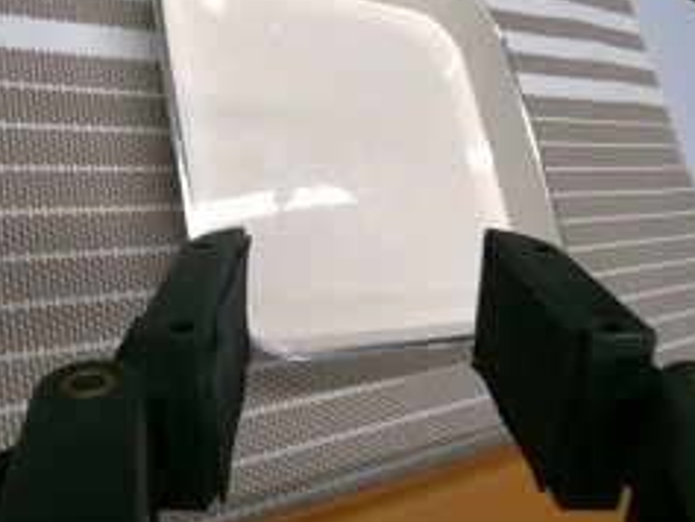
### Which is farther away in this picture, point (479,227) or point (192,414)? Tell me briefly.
I'd go with point (479,227).

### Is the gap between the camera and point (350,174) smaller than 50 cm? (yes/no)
yes

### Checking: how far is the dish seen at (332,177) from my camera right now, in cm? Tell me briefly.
Its depth is about 21.9 cm.

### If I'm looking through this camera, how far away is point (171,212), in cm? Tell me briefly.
Roughly 18.6 cm from the viewpoint.

